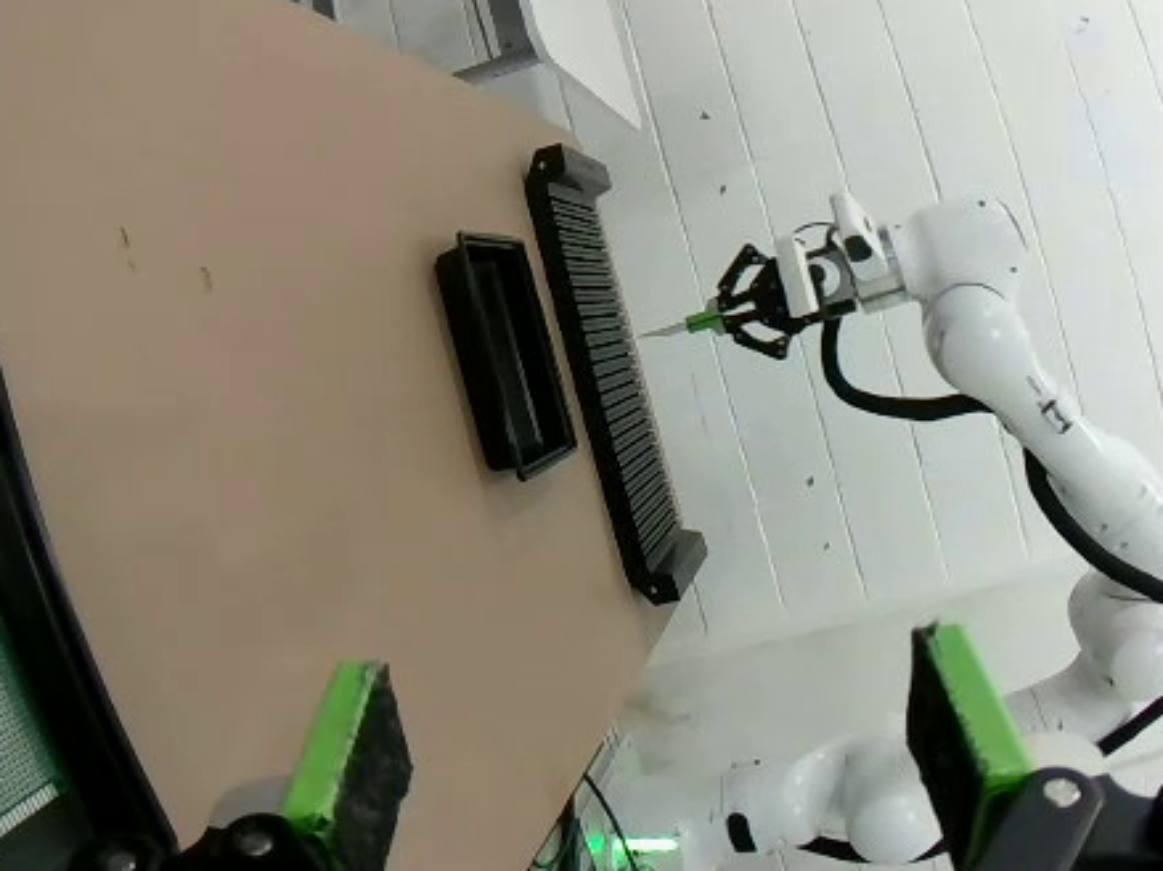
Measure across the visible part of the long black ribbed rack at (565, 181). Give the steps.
Physical size ≈ 47.3 cm
Edge pixels: (557, 147), (674, 598)
Apparent size = sqrt((674 - 557)^2 + (598 - 147)^2) = 466 px
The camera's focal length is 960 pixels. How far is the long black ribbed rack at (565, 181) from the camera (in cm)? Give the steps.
Depth = focal length * physical size / apparent size = 960 * 47.3 / 466 = 97.4 cm
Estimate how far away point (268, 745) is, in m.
0.378
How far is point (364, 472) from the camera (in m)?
0.527
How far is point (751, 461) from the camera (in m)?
2.128
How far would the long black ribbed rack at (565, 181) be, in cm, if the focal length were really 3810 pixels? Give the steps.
Depth = focal length * physical size / apparent size = 3810 * 47.3 / 466 = 386.7 cm
